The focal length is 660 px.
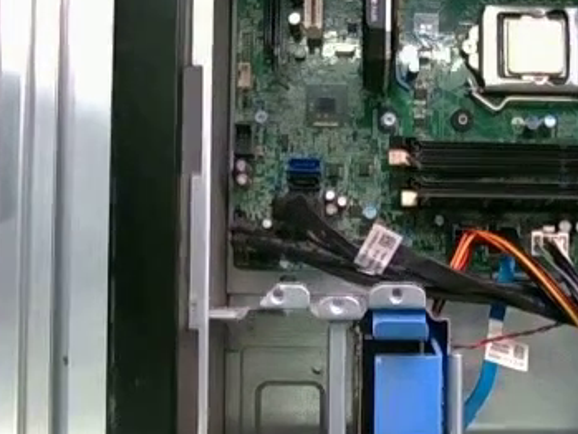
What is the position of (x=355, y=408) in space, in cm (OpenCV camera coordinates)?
(2.0, 5.9, 19.9)

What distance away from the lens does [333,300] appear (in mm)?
198

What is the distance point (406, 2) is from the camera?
35.4cm

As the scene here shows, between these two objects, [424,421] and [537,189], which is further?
[537,189]

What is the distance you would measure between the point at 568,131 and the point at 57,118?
274mm

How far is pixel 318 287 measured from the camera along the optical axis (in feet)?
1.133

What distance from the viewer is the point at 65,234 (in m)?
0.372

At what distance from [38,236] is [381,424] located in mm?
249

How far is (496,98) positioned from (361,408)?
0.207 m

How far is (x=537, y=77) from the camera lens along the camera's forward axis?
0.336 m

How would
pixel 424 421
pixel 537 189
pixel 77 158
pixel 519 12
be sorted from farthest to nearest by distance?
1. pixel 77 158
2. pixel 519 12
3. pixel 537 189
4. pixel 424 421

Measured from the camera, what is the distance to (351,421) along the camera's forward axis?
0.198m

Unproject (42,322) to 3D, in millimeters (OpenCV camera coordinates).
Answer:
(-132, 57, 368)

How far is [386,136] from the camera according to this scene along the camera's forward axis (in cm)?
34.4

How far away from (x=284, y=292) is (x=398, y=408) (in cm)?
4.9

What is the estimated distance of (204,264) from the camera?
0.628ft

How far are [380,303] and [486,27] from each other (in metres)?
0.207

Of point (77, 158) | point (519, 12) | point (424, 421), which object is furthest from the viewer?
point (77, 158)

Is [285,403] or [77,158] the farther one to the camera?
[77,158]

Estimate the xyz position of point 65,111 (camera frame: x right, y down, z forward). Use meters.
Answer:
(-0.120, -0.056, 0.381)

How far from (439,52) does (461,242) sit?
10.9 centimetres

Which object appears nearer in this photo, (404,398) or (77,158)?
(404,398)

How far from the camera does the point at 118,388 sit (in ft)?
0.601
